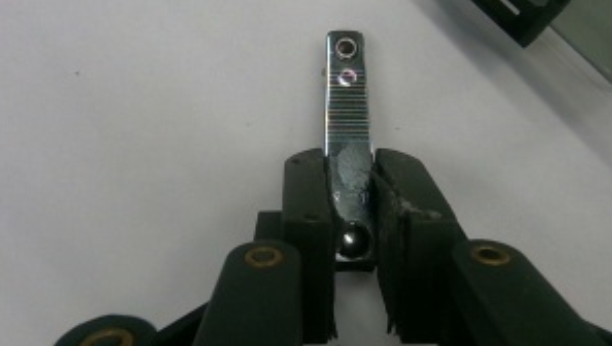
Operator: So how far away from us is pixel (110, 213) in this picture, in inches? Round it. Answer in a sentence.
Robot: From where the picture was taken, pixel (110, 213) is about 5 inches away.
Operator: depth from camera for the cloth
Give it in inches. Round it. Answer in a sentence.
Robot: I'd need a view that shows the cloth, and this one doesn't.
Operator: How far does the camera sit from the small chromed metal clip, in inches? Round it. Answer in a sentence.
Robot: The estimated depth of the small chromed metal clip from the camera is 4 inches.
